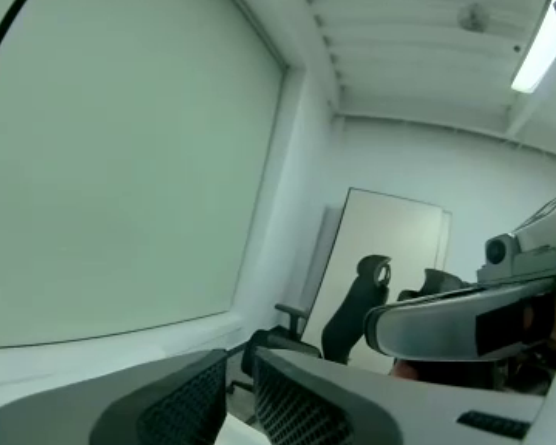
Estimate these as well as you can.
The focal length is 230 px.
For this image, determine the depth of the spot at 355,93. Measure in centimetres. 253.4
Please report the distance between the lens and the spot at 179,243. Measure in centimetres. 127.0
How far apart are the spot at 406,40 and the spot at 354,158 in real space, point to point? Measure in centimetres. 132.5
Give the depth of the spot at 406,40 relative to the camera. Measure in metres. 1.602
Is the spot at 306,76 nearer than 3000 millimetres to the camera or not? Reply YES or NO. YES.
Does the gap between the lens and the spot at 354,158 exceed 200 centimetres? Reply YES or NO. YES.
